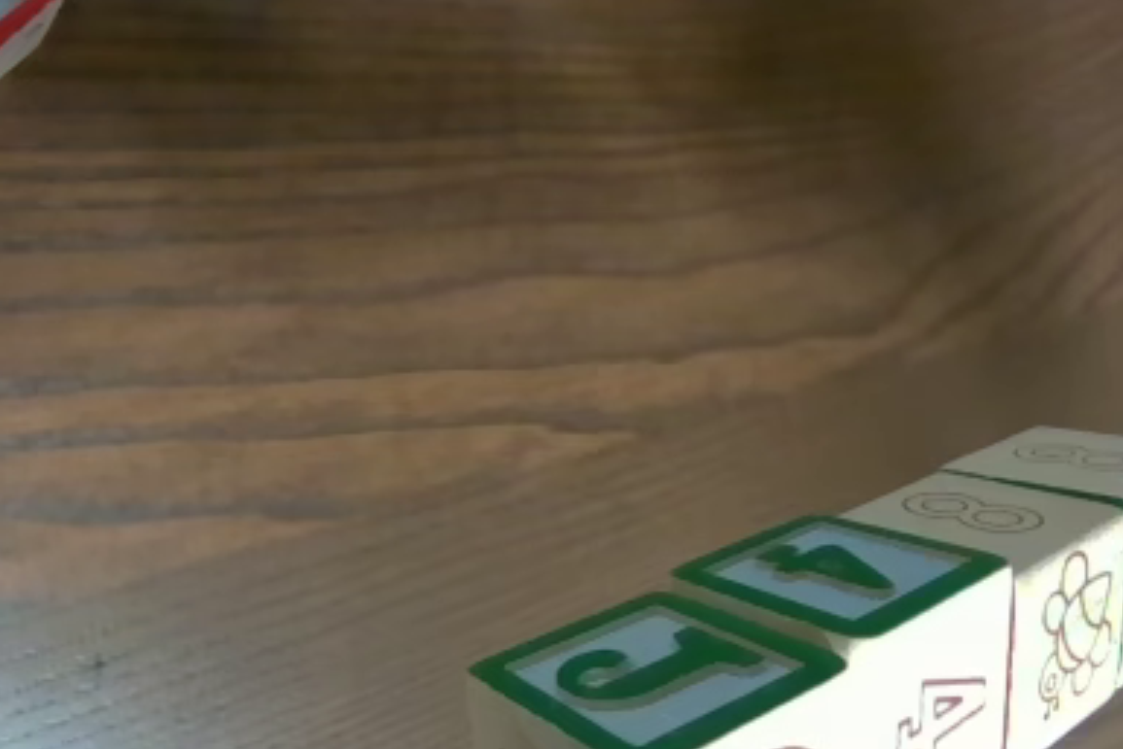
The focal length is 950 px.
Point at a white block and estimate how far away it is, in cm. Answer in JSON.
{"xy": [1060, 534], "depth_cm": 12.5}
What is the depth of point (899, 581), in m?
0.115
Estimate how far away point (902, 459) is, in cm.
37.1
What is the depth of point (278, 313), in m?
0.224
